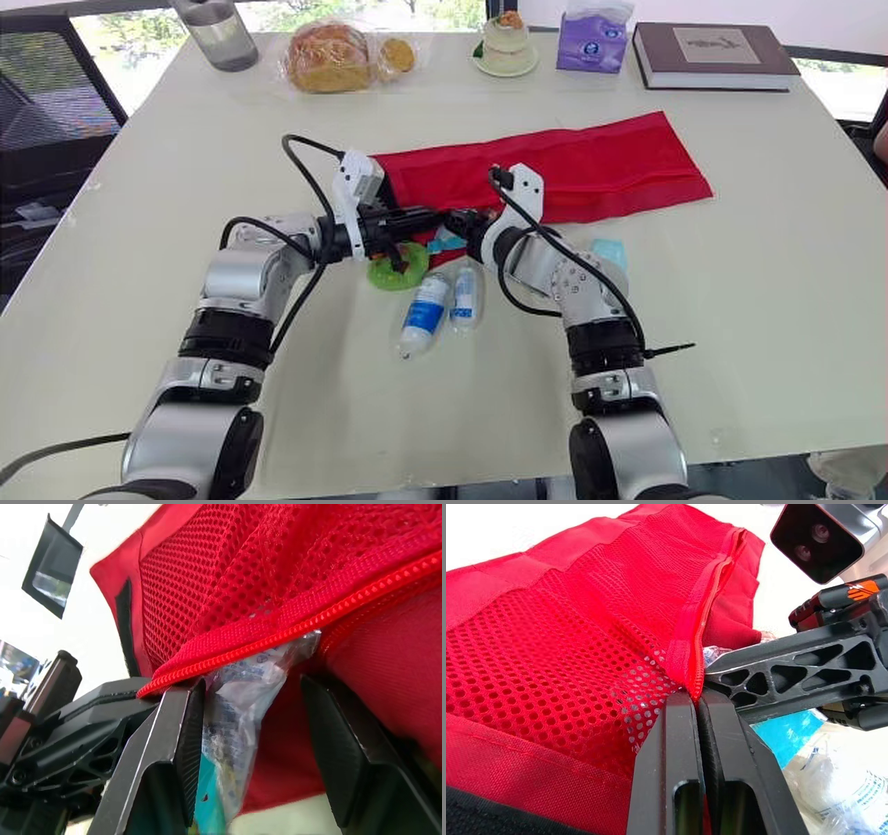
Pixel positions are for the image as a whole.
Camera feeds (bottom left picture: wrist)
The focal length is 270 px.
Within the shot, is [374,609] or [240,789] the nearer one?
[374,609]

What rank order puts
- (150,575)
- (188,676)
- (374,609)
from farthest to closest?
(150,575), (188,676), (374,609)

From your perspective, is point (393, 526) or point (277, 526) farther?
point (277, 526)

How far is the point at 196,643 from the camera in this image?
0.286 ft

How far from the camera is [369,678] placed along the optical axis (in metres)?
0.066

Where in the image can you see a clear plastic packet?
(242, 710)

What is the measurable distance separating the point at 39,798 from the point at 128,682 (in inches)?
2.21

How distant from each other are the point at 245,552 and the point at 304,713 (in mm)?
57

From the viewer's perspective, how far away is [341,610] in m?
0.063

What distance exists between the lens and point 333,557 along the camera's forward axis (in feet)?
0.240

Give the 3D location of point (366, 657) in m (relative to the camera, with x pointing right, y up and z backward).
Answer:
(0.035, 0.003, -0.065)

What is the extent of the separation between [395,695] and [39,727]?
0.393 ft

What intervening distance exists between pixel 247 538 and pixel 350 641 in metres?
0.057

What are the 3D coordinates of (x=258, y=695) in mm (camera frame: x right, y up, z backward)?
(11, -8, -84)

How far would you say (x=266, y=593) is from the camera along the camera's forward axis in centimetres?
8.7

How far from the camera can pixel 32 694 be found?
0.379 feet

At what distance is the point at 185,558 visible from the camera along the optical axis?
13.6cm

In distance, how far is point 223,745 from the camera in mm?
93
